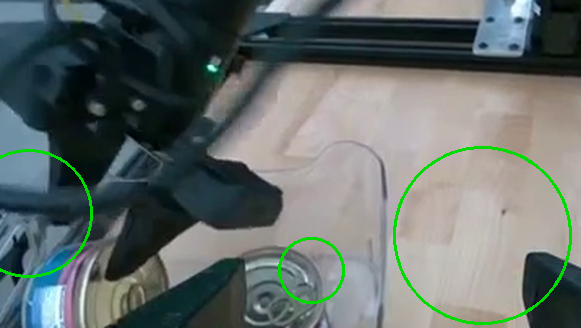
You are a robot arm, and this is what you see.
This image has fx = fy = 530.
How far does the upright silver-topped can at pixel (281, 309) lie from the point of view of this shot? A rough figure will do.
14 in
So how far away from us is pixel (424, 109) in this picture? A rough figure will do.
20 in
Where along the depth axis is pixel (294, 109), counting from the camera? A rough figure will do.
22 in
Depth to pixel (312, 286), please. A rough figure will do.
14 in
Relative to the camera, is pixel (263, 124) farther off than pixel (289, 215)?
yes
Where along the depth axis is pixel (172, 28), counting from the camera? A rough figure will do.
10 in
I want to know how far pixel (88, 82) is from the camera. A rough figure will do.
9 in
